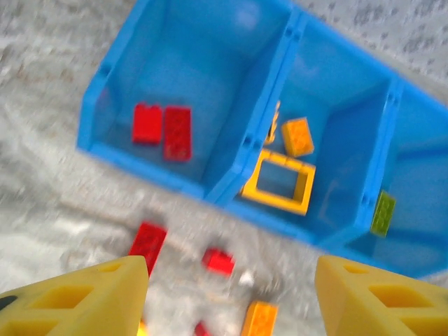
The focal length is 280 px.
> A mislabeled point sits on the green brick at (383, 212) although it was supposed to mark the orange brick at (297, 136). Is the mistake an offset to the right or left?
Right.
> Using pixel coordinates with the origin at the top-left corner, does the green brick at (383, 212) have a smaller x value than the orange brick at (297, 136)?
No.
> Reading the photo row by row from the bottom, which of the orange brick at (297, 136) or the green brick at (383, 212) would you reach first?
The green brick.
